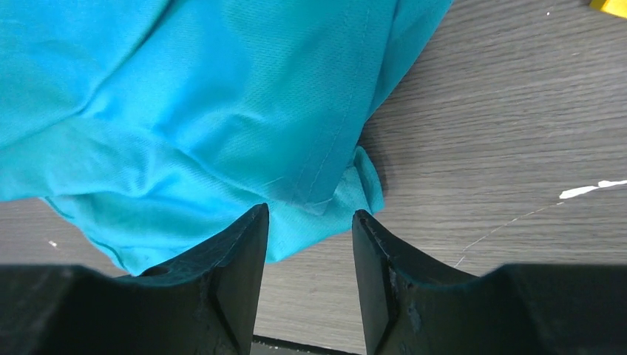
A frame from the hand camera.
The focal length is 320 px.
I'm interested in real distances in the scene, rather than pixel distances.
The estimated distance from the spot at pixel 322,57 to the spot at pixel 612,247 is 16 centimeters.
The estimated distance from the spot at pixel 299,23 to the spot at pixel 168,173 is 13 centimeters.
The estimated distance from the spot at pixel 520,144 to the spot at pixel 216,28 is 15 centimeters.
